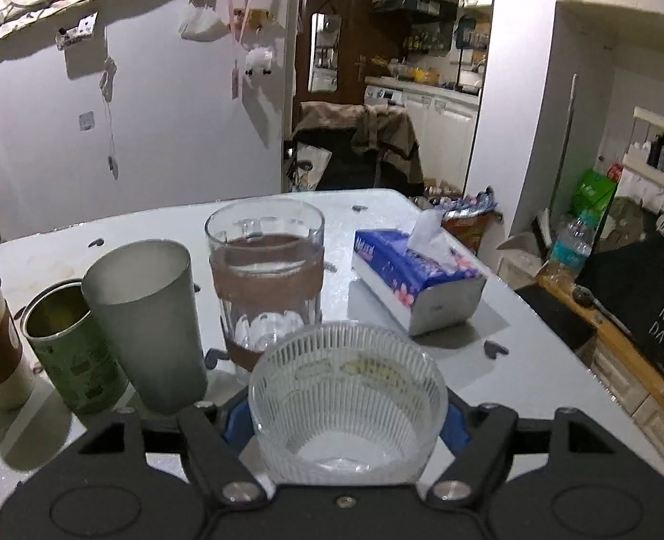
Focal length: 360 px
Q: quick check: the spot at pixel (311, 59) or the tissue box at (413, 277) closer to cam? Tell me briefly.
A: The tissue box at (413, 277), it seems.
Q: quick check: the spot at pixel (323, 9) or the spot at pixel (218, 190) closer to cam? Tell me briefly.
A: The spot at pixel (218, 190), it seems.
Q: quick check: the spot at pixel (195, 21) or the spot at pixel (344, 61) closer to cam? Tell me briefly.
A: The spot at pixel (195, 21), it seems.
